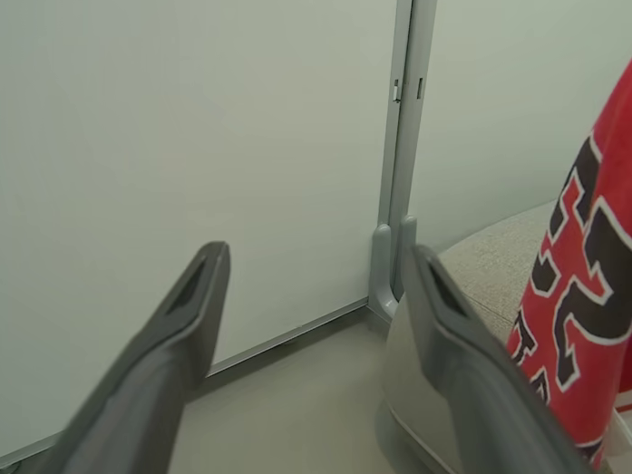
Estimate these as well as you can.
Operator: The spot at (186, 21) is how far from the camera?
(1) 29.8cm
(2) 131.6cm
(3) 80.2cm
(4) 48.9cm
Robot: (4)
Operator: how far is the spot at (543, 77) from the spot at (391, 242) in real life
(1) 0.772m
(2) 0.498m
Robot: (2)
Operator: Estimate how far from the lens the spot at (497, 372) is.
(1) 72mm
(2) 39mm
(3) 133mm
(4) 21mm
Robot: (1)
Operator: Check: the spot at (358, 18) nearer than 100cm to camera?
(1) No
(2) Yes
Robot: (2)
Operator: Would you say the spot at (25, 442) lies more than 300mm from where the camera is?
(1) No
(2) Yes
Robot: (2)
